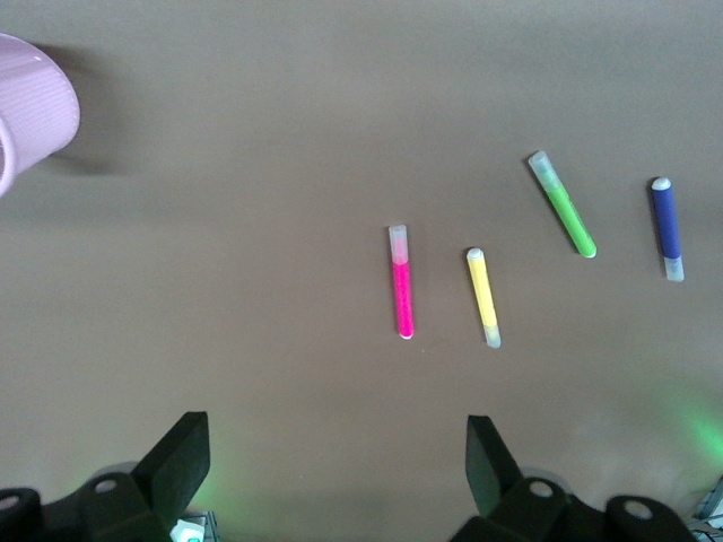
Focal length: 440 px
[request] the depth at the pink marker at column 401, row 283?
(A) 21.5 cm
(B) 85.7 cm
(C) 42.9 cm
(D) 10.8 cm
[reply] C
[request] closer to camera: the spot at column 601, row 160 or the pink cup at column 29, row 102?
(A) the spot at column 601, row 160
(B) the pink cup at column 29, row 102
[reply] B
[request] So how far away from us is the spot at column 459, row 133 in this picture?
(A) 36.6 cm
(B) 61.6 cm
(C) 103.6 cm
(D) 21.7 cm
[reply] A
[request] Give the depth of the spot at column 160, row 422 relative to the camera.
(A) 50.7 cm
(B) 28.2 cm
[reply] A
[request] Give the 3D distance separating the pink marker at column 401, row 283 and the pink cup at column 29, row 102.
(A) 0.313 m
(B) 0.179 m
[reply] A
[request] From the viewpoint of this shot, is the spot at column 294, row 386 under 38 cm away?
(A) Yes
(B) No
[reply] B
